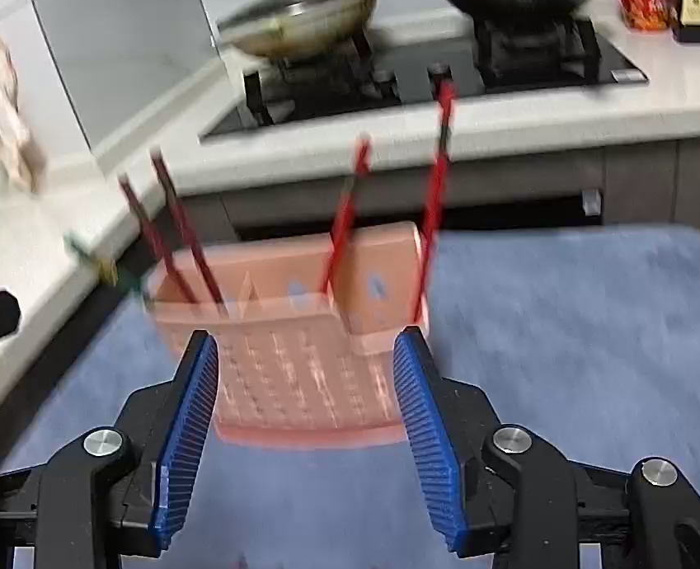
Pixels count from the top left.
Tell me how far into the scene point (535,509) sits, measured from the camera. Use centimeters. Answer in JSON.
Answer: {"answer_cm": 6.8}
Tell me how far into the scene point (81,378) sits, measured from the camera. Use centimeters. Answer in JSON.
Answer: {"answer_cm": 50.1}
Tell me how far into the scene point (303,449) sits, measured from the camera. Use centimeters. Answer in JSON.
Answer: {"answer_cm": 39.0}
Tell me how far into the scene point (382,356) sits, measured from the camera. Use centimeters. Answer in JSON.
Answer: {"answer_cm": 32.8}
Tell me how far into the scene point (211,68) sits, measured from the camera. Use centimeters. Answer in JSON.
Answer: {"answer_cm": 116.7}
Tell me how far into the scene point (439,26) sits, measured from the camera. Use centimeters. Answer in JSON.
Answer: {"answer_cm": 105.8}
